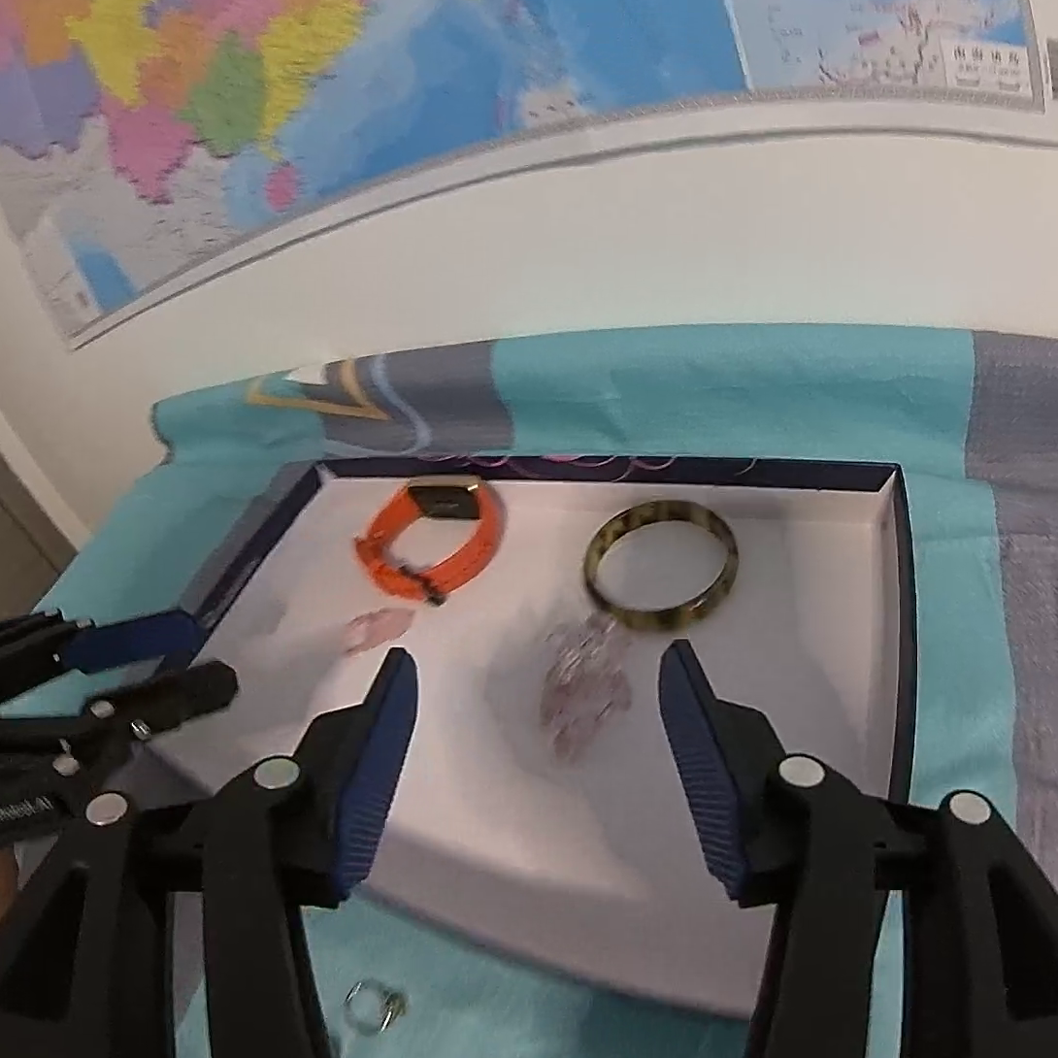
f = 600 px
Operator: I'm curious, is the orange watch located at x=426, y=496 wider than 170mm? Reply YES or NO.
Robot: NO
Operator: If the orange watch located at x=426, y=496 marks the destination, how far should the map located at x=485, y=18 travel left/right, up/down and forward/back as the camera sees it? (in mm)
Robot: 30mm left, then 219mm down, then 85mm forward
